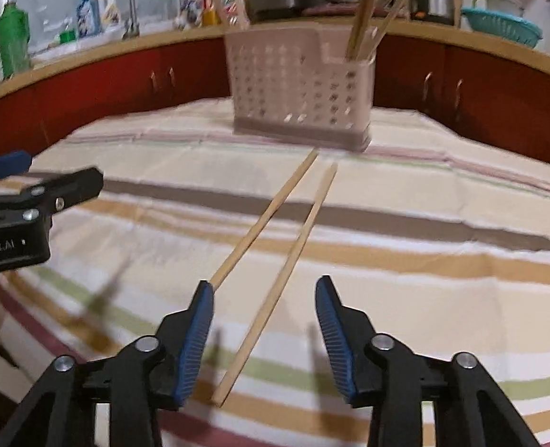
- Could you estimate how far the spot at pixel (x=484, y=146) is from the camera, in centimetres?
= 34.8
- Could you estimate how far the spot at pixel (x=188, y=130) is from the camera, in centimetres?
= 41.9
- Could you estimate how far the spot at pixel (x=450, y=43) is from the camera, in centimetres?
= 47.2
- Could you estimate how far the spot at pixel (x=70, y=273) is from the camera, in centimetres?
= 18.0
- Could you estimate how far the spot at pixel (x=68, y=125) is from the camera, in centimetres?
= 66.7
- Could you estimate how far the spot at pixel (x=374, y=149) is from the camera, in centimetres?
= 32.8
